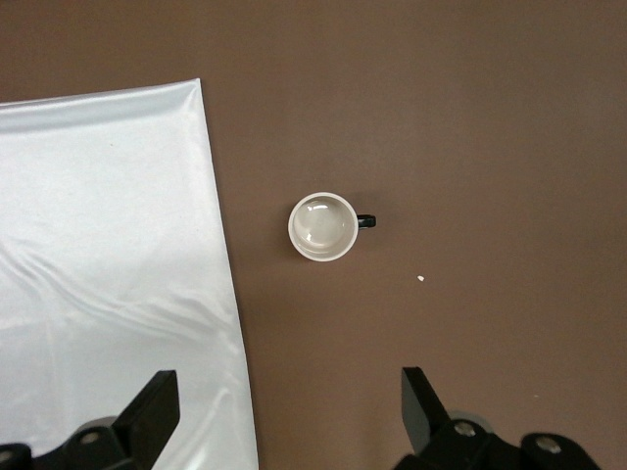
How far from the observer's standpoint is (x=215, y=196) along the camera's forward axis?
58.8cm

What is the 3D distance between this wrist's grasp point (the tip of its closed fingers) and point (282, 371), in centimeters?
49.0

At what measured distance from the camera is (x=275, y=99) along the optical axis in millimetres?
580

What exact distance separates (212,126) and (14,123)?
0.294 metres

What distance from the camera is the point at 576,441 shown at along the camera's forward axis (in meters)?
0.658

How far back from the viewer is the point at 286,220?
1.968 feet

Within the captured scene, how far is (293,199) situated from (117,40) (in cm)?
35.3

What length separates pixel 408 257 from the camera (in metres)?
0.613

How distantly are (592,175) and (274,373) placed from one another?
2.006ft

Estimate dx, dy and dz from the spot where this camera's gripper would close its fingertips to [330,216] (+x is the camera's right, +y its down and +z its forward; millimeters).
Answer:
(34, -91, 434)

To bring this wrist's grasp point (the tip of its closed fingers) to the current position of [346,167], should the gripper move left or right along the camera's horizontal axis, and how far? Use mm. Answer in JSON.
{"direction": "right", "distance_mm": 58}

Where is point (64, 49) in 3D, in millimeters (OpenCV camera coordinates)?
(-374, -278, 558)

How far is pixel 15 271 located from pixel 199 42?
456 millimetres

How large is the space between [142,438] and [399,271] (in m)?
0.532

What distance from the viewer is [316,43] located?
57.4cm

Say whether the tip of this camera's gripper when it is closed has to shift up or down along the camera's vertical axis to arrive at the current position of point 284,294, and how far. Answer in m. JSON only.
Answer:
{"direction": "down", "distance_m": 0.033}

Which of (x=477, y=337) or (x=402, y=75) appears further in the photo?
(x=477, y=337)

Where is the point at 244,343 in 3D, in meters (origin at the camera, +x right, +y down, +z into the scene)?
(-0.116, 0.174, 0.616)

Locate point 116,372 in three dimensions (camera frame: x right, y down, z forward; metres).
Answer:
(-0.324, 0.221, 0.610)

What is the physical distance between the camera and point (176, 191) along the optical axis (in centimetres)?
58.5

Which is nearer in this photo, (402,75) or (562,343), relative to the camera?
(402,75)

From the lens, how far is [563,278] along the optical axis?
62.8cm

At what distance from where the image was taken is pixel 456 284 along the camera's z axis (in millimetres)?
621

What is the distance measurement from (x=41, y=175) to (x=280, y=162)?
365mm

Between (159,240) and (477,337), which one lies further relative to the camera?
(477,337)
